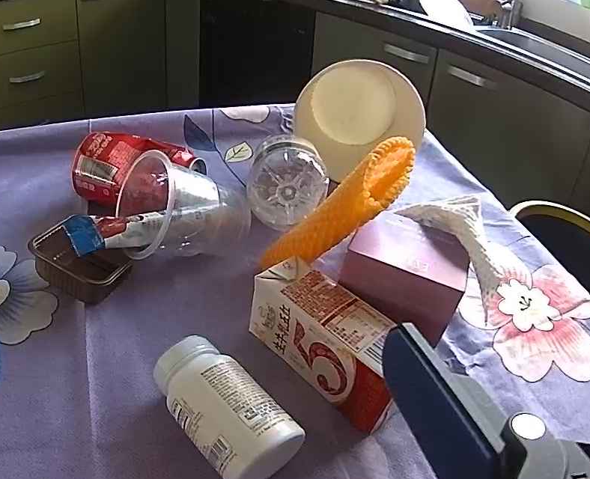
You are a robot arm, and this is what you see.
the purple flowered tablecloth at 14,459 camera depth - 20.0 cm
d(the red-and-white carton at 322,347, the point at 307,2) - 117.1 cm
the point at 517,274 camera depth - 40.2 cm
pixel of the mauve box - 407,276
Euclidean the brown tray at 79,266–the point at 576,156 - 91.4 cm
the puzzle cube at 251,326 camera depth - Not in frame
